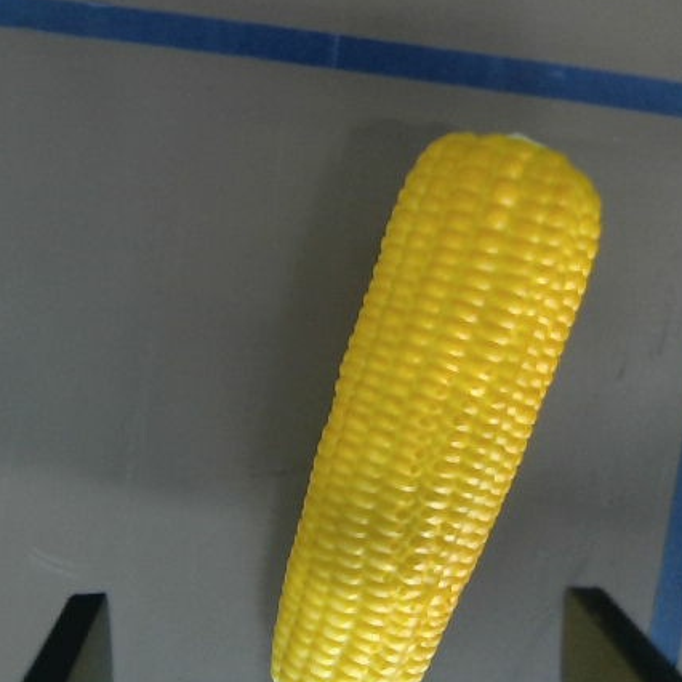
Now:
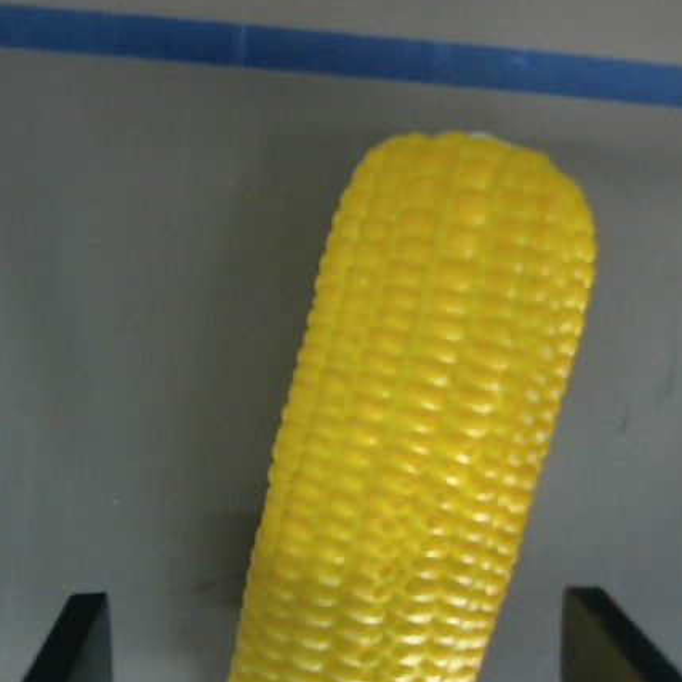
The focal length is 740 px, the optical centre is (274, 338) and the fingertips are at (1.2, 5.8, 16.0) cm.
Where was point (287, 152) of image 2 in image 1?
[365, 139]
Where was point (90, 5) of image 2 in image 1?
[218, 14]
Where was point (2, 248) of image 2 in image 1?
[138, 204]
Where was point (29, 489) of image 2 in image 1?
[148, 391]
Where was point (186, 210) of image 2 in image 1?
[283, 180]
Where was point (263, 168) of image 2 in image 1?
[346, 150]
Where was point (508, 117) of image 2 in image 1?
[546, 119]
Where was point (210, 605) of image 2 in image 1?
[280, 487]
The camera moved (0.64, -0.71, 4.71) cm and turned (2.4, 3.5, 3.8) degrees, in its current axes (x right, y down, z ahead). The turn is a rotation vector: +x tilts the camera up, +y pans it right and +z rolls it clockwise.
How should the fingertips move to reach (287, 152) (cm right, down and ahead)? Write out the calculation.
Match in image 1: (365, 139)
Lens distortion: small
Without the rotation = (365, 139) rotated by (-2.4, -3.5, -3.8) degrees = (307, 169)
Parallax in x = 307 - 287 = 20 px
Pixels from centre = 307 - 274 = 33 px
Depth = (focal length * move right - pixels from centre * move ahead) / parallax = (740 * 0.64 - 33 * 4.71) / 20 = (473.6 - 155.43) / 20 = 318.17 / 20 = 15.9 cm
Right of the camera = (x - centre x) * depth / focal length = (287 - 274) * 15.9 / 740 = 0.3 cm
Down from the camera = (y - centre y) * depth / focal length = (152 - 338) * 15.9 / 740 = -4.0 cm
Offset = (right, down, depth) - fingertips = (0.3, -4.0, 15.9) - (1.2, 5.8, 16.0) = (-0.9, -9.8, -0.1) cm
If I closed now, would that point be between the fingertips? no
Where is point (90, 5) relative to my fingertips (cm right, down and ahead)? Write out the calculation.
Match in image 1: (218, 14)
Lens distortion: small
Without the rotation = (218, 14) rotated by (-2.4, -3.5, -3.8) degrees = (153, 54)
Parallax in x = 153 - 90 = 63 px
Pixels from centre = 153 - 274 = -121 px
Depth = (focal length * move right - pixels from centre * move ahead) / parallax = (740 * 0.64 - (-121) * 4.71) / 63 = (473.6 - (-569.91)) / 63 = 1043.51 / 63 = 16.6 cm
Right of the camera = (x - centre x) * depth / focal length = (90 - 274) * 16.6 / 740 = -4.1 cm
Down from the camera = (y - centre y) * depth / focal length = (5 - 338) * 16.6 / 740 = -7.5 cm
Offset = (right, down, depth) - fingertips = (-4.1, -7.5, 16.6) - (1.2, 5.8, 16.0) = (-5.3, -13.3, 0.6) cm
If I closed now, would that point be between the fingertips? no
